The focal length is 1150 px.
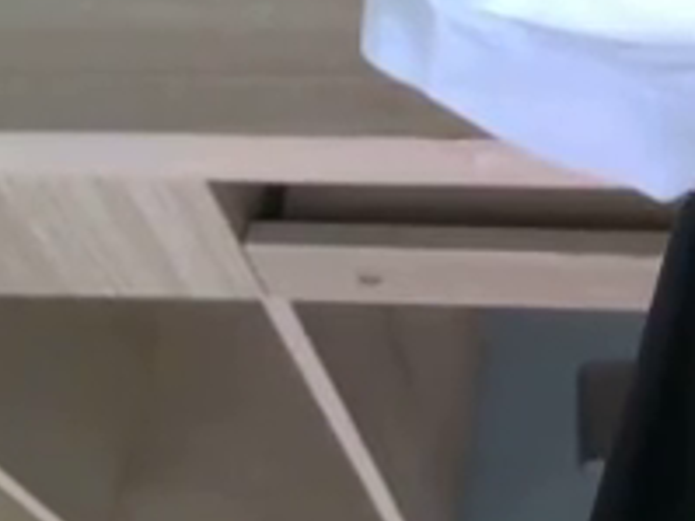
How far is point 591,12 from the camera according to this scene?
361mm

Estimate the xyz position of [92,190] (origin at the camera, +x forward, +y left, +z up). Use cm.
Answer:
(55.7, 11.2, 3.2)

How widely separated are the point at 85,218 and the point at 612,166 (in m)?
0.276

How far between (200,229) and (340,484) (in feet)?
1.707

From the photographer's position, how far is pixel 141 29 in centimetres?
52.1

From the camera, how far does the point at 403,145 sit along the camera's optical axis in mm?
464

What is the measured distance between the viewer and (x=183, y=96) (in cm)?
49.4

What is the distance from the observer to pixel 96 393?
1043mm

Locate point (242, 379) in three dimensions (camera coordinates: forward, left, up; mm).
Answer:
(1123, 94, -112)

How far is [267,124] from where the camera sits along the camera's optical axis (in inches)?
18.80

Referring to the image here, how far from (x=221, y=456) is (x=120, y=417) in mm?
93

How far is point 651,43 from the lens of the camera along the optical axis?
0.363 metres

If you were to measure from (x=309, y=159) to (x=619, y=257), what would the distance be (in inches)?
6.19

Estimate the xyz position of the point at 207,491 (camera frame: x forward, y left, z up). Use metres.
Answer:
(1.061, 0.118, -0.204)

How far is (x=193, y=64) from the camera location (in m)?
0.503

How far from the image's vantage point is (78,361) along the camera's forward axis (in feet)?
3.341

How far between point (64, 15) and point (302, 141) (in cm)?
13.3
